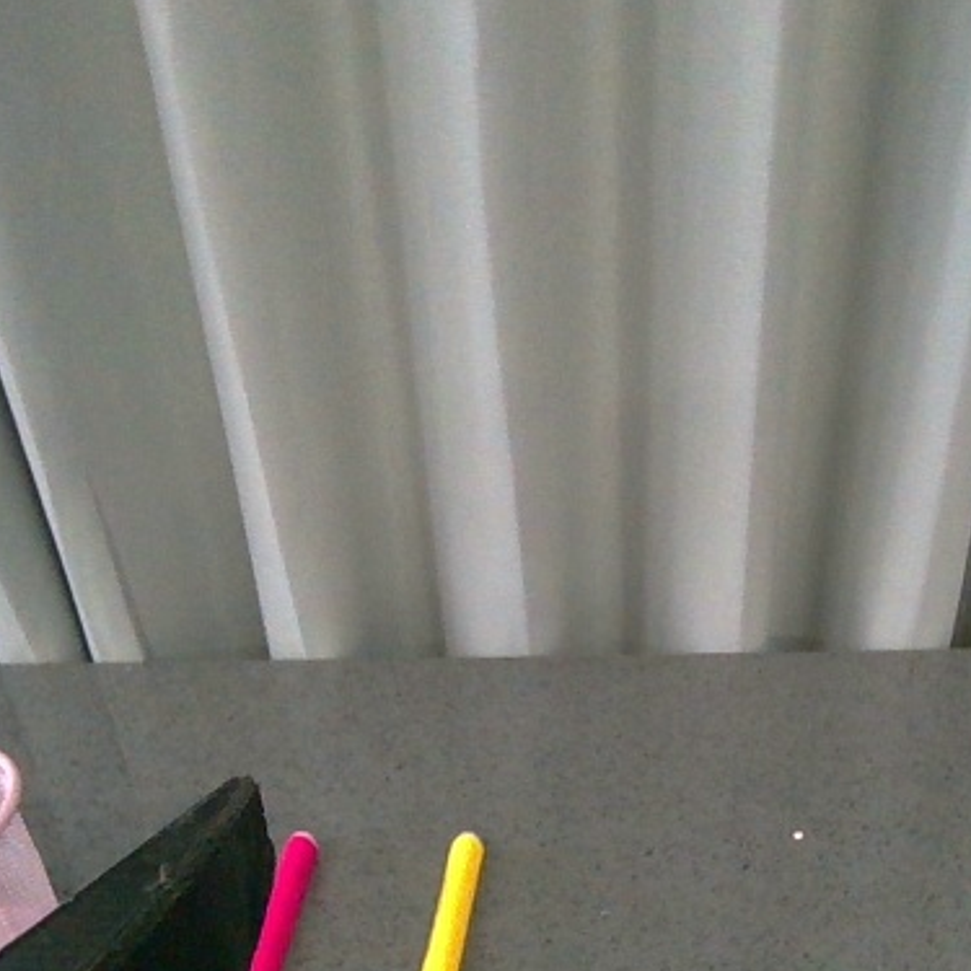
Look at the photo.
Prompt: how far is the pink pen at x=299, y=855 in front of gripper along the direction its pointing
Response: About 28.8 centimeters

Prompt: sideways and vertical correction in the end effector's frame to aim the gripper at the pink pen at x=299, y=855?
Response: Left by 15.0 centimeters, then down by 29.4 centimeters

